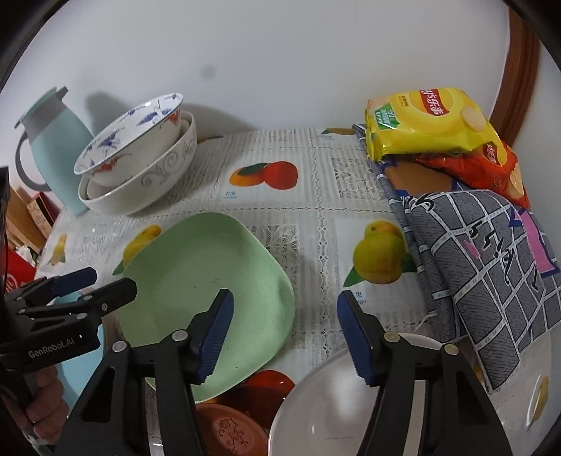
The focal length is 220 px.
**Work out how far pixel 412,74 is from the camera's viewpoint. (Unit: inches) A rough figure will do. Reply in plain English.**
The camera is 9 inches from pixel 412,74.

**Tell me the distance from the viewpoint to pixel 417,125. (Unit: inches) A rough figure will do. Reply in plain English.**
7 inches from the camera.

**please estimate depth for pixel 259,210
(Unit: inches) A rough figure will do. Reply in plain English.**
Roughly 9 inches from the viewpoint.

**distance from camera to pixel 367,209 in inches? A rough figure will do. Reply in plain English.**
It's roughly 8 inches from the lens.

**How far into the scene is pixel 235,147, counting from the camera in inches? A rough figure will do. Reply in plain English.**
12 inches from the camera.

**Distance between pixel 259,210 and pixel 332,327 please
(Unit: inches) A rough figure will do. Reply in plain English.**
Roughly 5 inches in a straight line.

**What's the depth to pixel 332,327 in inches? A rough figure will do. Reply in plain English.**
Approximately 6 inches.

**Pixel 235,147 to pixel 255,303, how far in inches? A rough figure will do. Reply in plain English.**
Around 9 inches, point to point.

